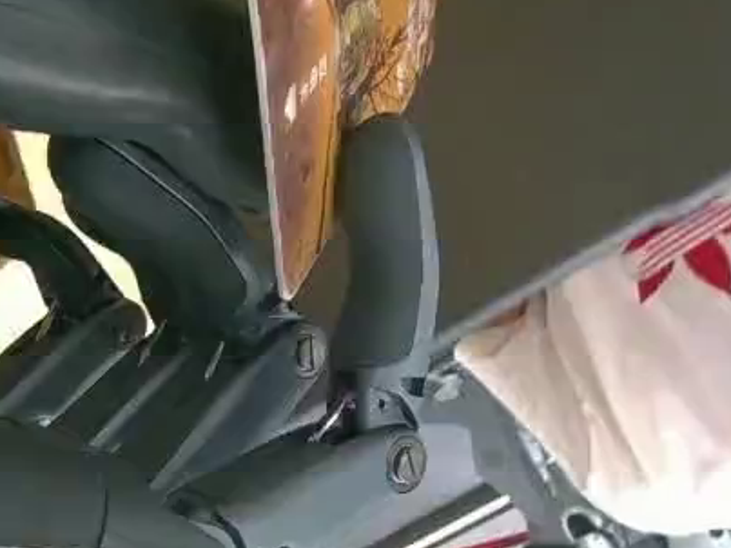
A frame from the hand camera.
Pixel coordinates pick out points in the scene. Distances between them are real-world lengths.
Q: How far is point (555, 37) away from point (543, 11)?
A: 13 millimetres.
Q: Range to point (543, 11)?
1: 340 millimetres 2: 237 millimetres 3: 165 millimetres 4: 115 millimetres
A: 2: 237 millimetres
Q: Who's closer to the camera, point (693, 487) or point (628, 89)?
1: point (628, 89) 2: point (693, 487)
A: 1: point (628, 89)
Q: Taking point (503, 17) as the reference, how far behind it is point (730, 294) in depth?
1: 2178 millimetres 2: 996 millimetres 3: 456 millimetres
A: 3: 456 millimetres
Q: I'm wondering how far point (730, 294) is from point (503, 17).
1: 301 millimetres 2: 545 millimetres 3: 166 millimetres
A: 2: 545 millimetres
Q: distance point (628, 89) and point (693, 487)
1: 600 millimetres 2: 412 millimetres
A: 1: 600 millimetres
Q: What's the camera's distance to point (644, 396)?
1: 720 millimetres 2: 1540 millimetres 3: 1053 millimetres 4: 2252 millimetres
A: 1: 720 millimetres
